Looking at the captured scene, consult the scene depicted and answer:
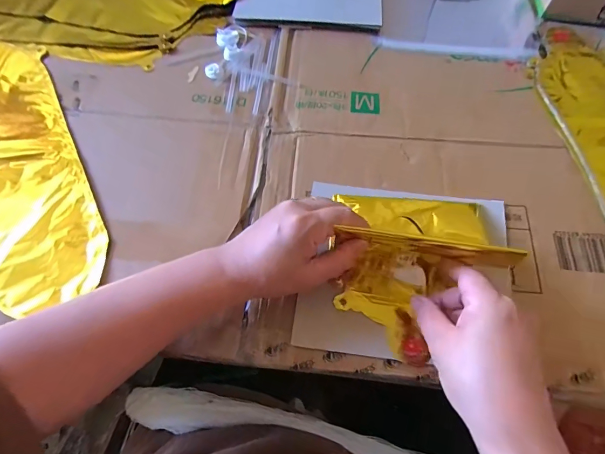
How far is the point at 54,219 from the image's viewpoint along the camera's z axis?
364mm

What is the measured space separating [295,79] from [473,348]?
1.175 feet

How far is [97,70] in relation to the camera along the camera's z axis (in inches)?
18.08

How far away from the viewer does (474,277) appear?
0.881 ft

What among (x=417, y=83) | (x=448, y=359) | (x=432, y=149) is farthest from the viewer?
(x=417, y=83)

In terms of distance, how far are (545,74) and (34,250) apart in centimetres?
60.7

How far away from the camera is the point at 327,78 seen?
45.2 centimetres

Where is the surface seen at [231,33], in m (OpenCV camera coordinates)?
(-0.093, -0.253, 0.479)

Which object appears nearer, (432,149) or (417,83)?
(432,149)

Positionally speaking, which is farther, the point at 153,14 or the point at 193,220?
the point at 153,14

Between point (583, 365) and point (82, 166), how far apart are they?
51.3 cm

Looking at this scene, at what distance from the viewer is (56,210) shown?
14.54 inches

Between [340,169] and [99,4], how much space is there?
17.26 inches

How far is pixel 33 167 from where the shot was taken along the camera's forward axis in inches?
15.19

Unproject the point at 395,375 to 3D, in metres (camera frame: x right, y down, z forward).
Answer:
(0.079, 0.125, 0.309)

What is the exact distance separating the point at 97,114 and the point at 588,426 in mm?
850

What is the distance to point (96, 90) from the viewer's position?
445 millimetres

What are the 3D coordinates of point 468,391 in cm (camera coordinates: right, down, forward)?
(10.5, 10.4, 23.1)

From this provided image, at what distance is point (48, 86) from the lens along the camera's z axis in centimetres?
44.5

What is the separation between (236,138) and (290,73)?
121 millimetres

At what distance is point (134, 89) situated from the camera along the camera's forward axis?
0.442 metres

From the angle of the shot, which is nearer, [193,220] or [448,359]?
[448,359]

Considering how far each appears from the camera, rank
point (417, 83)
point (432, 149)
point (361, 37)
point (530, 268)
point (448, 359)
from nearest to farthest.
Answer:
point (448, 359), point (530, 268), point (432, 149), point (417, 83), point (361, 37)
